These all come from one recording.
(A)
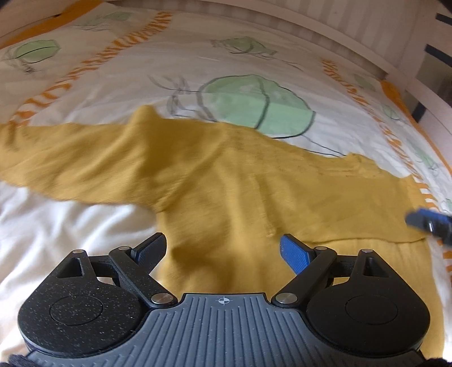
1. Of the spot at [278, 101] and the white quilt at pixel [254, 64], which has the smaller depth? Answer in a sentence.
Of the spot at [278, 101] and the white quilt at pixel [254, 64], the one in front from the camera's view is the spot at [278, 101].
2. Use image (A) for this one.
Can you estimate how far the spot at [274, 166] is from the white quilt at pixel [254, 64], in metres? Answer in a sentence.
Going straight from the white quilt at pixel [254, 64] to the spot at [274, 166] covers 0.445 metres.
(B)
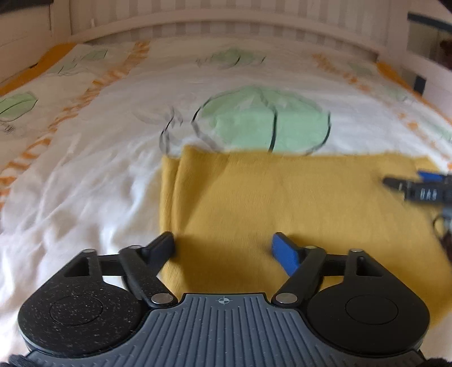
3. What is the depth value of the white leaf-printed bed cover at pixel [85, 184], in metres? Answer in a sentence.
The z-distance from the camera to the white leaf-printed bed cover at pixel [85, 184] is 0.199 metres.
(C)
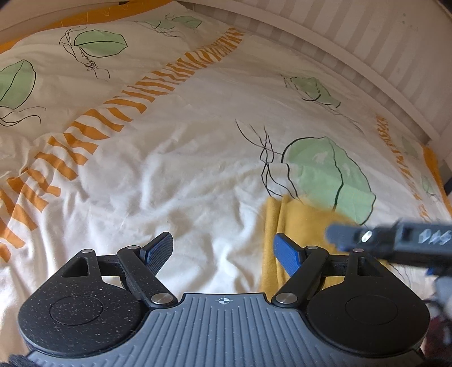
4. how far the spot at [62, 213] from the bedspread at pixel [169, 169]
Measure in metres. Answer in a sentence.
The spot at [62, 213] and the bedspread at pixel [169, 169] are 0.147 metres apart.
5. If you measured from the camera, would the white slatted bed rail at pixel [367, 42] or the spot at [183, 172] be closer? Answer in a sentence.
Of the white slatted bed rail at pixel [367, 42] and the spot at [183, 172], the one in front from the camera's view is the spot at [183, 172].
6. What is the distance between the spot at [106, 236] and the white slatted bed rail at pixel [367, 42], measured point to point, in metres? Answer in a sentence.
distance from the spot at [106, 236] to the white slatted bed rail at pixel [367, 42] is roughly 1.271 metres
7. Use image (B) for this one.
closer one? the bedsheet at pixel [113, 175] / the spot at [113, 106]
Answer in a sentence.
Comparing the bedsheet at pixel [113, 175] and the spot at [113, 106], the smaller distance from the camera belongs to the bedsheet at pixel [113, 175].
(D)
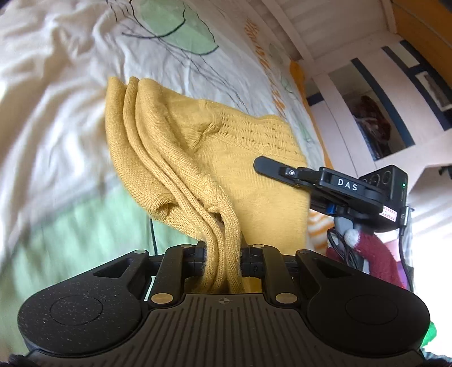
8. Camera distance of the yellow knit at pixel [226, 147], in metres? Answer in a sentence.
The distance between the lens and the yellow knit at pixel [226, 147] is 0.204 metres.
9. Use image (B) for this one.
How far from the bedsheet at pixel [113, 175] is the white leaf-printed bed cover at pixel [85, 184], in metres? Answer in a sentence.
The 3D distance between the white leaf-printed bed cover at pixel [85, 184] and the bedsheet at pixel [113, 175] comes to 0.036 metres.
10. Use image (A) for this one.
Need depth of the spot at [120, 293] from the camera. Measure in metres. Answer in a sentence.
From the lens, the spot at [120, 293] is about 0.060 metres away.
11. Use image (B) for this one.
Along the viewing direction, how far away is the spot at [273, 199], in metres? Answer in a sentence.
Relative to the camera, the spot at [273, 199] sits at a depth of 0.182 metres.
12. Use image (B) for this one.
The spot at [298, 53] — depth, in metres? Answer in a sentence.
The distance from the camera to the spot at [298, 53] is 0.810 metres.
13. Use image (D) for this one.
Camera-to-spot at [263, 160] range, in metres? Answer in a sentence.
From the lens, the spot at [263, 160] is about 0.200 metres away.
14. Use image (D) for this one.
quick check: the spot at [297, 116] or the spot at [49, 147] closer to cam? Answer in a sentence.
From the camera's viewpoint, the closer of the spot at [297, 116] and the spot at [49, 147] is the spot at [49, 147].
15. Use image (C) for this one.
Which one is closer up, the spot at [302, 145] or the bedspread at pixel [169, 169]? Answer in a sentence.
Of the two, the spot at [302, 145] and the bedspread at pixel [169, 169], the one nearest the camera is the bedspread at pixel [169, 169].
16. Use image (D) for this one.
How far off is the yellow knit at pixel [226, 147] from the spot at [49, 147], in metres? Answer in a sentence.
The spot at [49, 147] and the yellow knit at pixel [226, 147] are 0.158 metres apart.
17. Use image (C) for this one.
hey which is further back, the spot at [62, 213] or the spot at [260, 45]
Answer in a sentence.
Depth comparison of the spot at [62, 213] and the spot at [260, 45]: the farther is the spot at [260, 45].
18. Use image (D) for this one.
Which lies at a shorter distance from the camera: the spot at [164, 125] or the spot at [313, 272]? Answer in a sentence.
Depth-wise, of the spot at [164, 125] and the spot at [313, 272], the nearer is the spot at [313, 272].
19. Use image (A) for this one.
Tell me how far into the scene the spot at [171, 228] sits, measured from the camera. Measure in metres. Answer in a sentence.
In camera coordinates, the spot at [171, 228] has a depth of 0.172 metres.
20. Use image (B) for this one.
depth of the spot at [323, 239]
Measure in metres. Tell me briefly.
The scene depth at the spot at [323, 239] is 0.150 metres.
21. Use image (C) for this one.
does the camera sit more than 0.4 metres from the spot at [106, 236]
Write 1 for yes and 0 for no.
0
